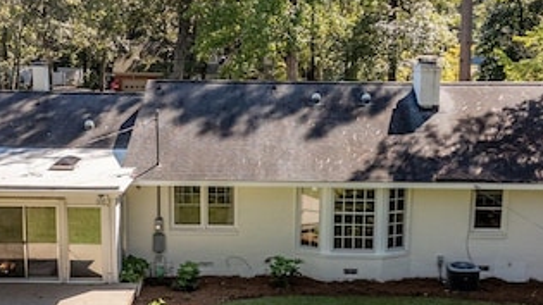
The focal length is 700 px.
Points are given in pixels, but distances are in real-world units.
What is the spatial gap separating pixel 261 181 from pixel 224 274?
2486 mm

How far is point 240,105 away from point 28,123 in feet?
18.9

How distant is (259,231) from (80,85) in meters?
35.7

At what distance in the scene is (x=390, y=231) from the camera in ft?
53.2

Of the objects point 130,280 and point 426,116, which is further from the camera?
point 426,116

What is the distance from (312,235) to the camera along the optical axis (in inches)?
638

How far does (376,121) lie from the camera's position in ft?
57.2

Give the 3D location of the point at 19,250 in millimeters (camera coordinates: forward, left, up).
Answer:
(14678, 5354, -2091)

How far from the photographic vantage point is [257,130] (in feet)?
56.1

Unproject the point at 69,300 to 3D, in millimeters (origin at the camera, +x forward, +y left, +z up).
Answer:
(13632, 3995, -2936)

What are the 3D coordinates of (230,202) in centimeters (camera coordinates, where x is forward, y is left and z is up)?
(1615, 96, -117)

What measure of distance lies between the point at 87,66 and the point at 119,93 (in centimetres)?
2919

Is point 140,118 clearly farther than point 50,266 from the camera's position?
Yes

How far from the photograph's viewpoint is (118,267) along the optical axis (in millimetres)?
14918

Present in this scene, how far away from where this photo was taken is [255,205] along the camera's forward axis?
1609cm

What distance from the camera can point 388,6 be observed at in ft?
93.7

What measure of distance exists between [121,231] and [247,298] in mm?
3282

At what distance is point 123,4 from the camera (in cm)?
3326

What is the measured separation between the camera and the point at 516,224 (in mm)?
16139

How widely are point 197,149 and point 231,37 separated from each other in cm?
1068
